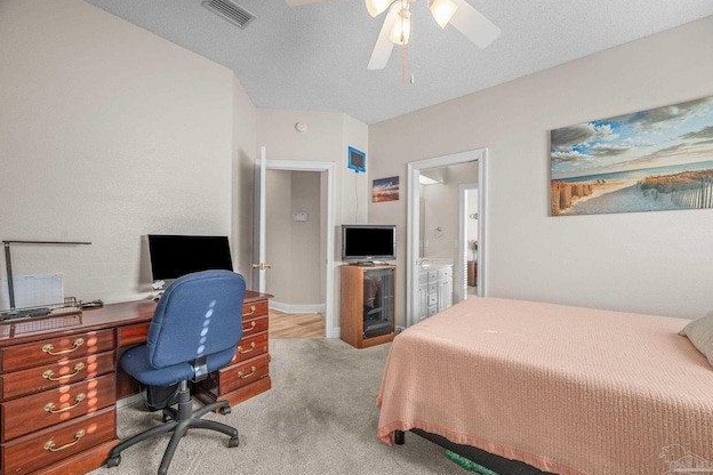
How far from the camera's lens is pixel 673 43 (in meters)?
2.18

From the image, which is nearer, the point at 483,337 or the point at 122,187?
the point at 483,337

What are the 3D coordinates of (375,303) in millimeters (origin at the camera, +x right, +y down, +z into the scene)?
(233, 818, 3581)

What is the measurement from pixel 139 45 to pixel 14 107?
36.8 inches

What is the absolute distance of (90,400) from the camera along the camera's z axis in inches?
60.6

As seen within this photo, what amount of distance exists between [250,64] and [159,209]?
1.54m

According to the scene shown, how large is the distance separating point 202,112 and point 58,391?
221 centimetres

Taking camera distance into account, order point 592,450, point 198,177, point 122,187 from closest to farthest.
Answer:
point 592,450 → point 122,187 → point 198,177

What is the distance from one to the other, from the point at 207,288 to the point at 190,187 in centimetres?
140

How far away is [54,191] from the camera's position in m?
1.87

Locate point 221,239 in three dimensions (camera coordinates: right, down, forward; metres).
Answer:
(-1.16, 0.02, 2.48)

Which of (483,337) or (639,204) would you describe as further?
(639,204)

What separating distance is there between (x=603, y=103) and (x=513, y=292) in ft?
5.92

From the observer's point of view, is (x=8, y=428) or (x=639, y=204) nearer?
(x=8, y=428)

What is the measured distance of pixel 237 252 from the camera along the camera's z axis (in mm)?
3057

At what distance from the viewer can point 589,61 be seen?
2495mm

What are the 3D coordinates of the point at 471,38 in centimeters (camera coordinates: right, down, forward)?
(67, -116, 170)

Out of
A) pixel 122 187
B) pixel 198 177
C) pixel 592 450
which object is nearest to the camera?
pixel 592 450

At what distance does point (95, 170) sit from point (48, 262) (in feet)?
2.17

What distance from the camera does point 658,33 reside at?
2219mm

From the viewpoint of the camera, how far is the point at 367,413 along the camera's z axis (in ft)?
6.62

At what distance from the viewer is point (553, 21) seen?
2.10 metres

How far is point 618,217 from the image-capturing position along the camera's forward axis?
2.36m
